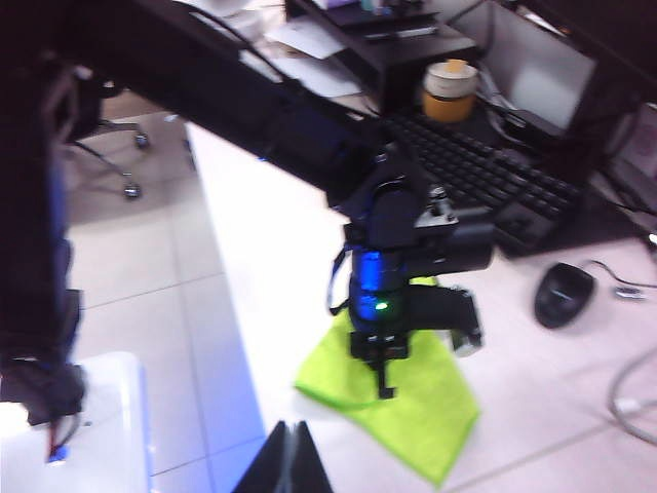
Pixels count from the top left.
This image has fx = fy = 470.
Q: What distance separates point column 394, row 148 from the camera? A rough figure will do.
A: approx. 0.32 m
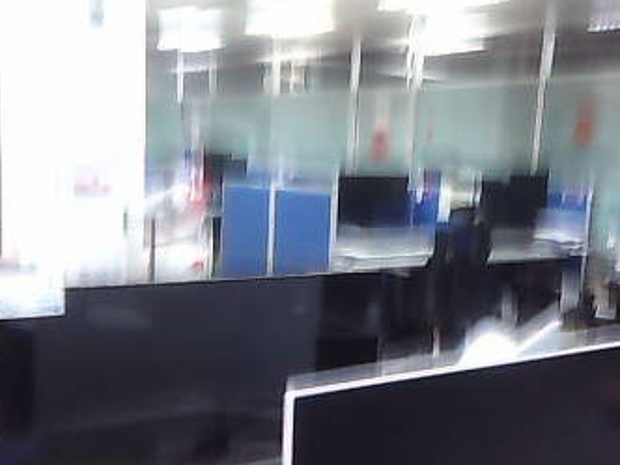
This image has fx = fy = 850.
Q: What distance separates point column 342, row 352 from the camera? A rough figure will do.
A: approx. 1.19 m
